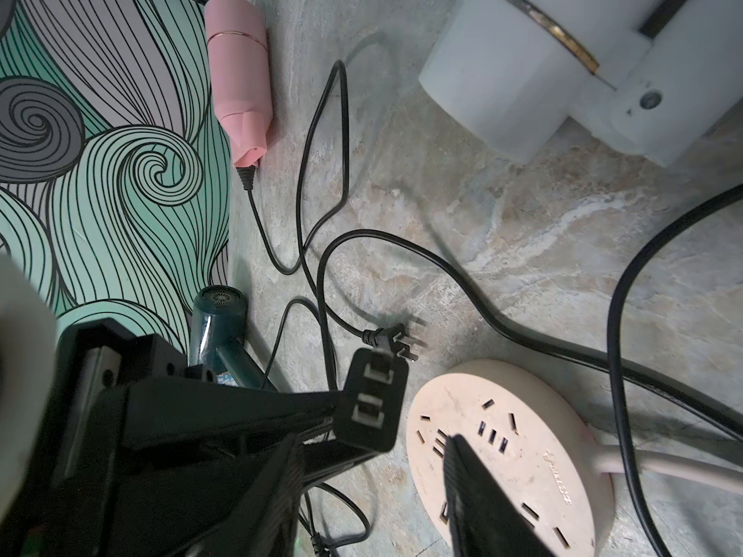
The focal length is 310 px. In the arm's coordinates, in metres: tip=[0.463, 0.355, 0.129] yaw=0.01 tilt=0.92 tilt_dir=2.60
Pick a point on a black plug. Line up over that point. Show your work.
Black plug: pixel (383, 337)
Going straight down, the gripper lands at: (518, 375)
Error right in the picture ≈ -0.097 m
Error up in the picture ≈ 0.003 m
Picture right, in the arm's axes = (cos(yaw), sin(yaw)) = (cos(0.01), sin(0.01)) = (1.000, 0.010)
Picture up, in the arm's axes = (-sin(yaw), cos(yaw)) = (-0.010, 1.000)
Move = error right * picture right + error up * picture up = -0.097 * (1.000, 0.010) + 0.003 * (-0.010, 1.000) = (-0.097, 0.002) m
Target = tip + move = (0.463, 0.355) + (-0.097, 0.002) = (0.366, 0.357) m
Distance to move = sqrt((-0.097)^2 + 0.002^2) = 0.097 m
Already lined up (within 0.02 m)? 0.097 >= 0.02, so no
